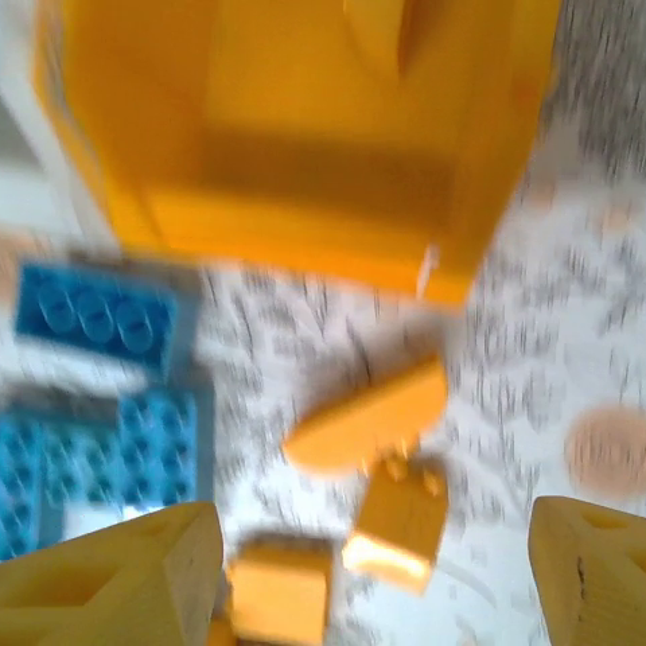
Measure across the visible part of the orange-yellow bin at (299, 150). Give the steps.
Physical size ≈ 12.5 cm
Edge pixels: (63, 153), (528, 153)
Size in the image = 528 - 63 = 465 px
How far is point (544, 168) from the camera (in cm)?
19.4
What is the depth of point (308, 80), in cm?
19.6
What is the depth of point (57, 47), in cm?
12.7
